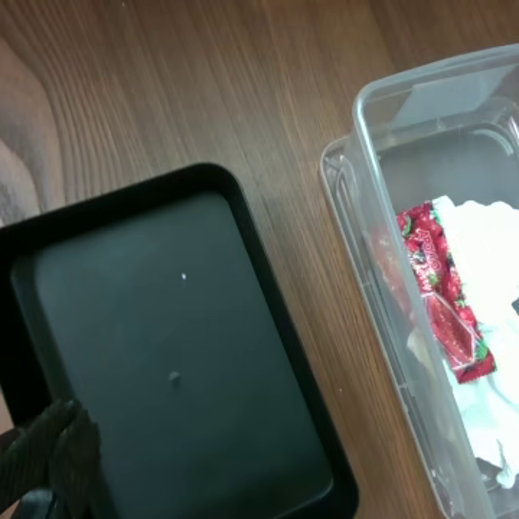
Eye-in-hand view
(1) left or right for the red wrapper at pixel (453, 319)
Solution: My answer: right.
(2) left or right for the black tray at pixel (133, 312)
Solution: My answer: left.
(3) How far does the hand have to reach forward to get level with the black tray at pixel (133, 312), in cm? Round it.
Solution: Around 22 cm to go.
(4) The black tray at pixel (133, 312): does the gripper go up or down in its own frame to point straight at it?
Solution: You'd move down.
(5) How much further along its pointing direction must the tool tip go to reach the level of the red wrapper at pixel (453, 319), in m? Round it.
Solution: About 0.22 m, forward only.
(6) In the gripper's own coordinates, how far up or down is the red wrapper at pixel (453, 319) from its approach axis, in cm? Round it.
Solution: You'd move 12 cm down.
